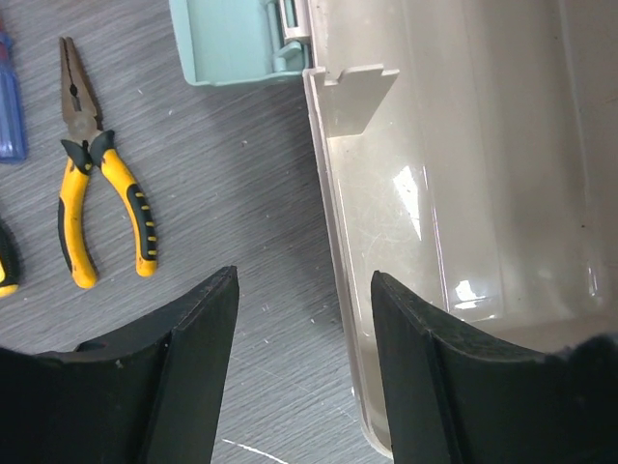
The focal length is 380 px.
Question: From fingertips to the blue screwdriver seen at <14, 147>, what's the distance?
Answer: 21.9 cm.

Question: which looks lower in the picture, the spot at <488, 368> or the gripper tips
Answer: The spot at <488, 368>.

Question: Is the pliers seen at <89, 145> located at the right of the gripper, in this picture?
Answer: No.

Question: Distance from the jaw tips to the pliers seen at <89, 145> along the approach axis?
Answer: 11.4 cm.

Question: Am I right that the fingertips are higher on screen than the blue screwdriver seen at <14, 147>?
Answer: No.

